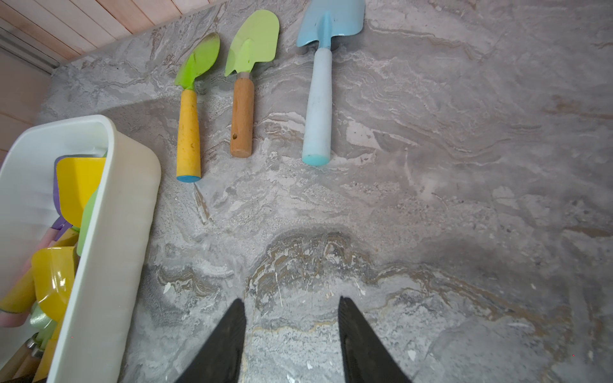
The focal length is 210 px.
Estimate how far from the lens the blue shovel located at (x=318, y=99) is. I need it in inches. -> About 7.4in.
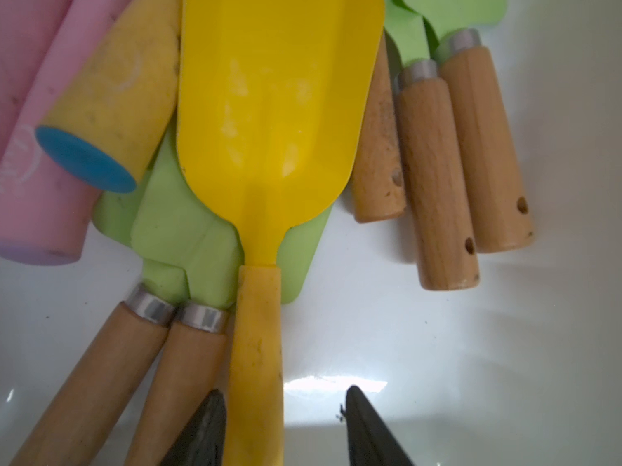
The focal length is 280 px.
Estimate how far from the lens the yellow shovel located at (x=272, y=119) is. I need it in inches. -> About 3.8in.
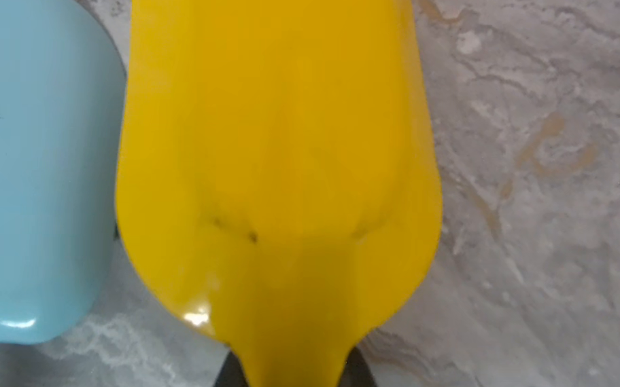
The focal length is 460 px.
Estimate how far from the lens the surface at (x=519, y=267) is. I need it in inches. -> About 4.4in.
